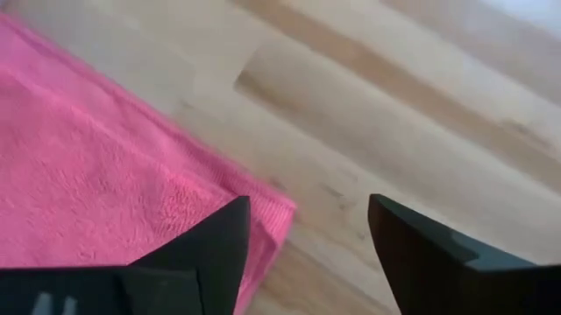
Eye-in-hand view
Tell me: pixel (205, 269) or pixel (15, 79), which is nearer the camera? Pixel (205, 269).
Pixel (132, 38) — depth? About 171 millimetres.
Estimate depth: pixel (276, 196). About 162 millimetres.
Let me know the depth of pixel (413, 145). About 162 millimetres.
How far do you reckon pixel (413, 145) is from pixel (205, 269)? About 139 millimetres.
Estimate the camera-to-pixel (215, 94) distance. About 167 millimetres.
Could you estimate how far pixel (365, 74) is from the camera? About 165 millimetres.
